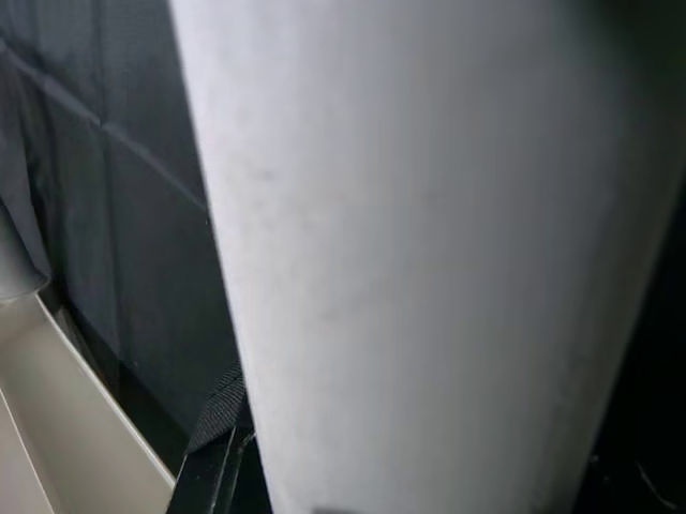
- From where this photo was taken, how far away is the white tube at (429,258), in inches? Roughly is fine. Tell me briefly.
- Depth: 3 in.
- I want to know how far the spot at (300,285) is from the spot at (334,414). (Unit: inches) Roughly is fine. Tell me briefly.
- Straight line: 1 in.
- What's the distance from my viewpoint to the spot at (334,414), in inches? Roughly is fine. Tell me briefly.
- Around 3 in.
